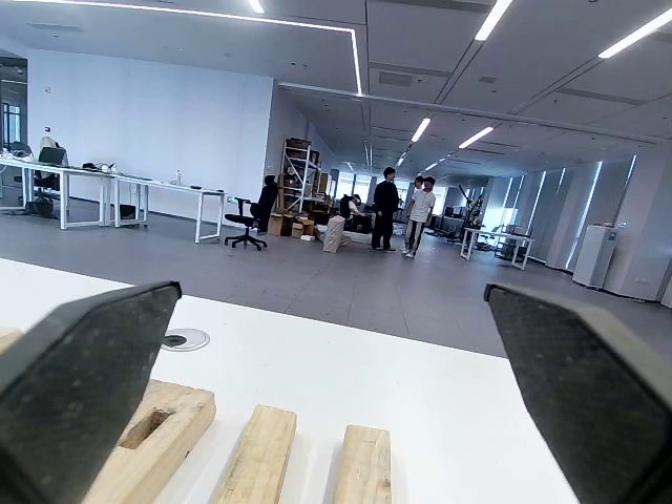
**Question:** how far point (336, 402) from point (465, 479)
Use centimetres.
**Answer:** about 12.1cm

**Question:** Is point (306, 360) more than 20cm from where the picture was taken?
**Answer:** yes

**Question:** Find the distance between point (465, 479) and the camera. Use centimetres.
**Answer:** about 24.1cm

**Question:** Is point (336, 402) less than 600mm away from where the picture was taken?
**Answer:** yes

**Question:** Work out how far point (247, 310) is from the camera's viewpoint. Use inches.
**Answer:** about 19.5in

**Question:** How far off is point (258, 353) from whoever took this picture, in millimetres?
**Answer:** about 373mm

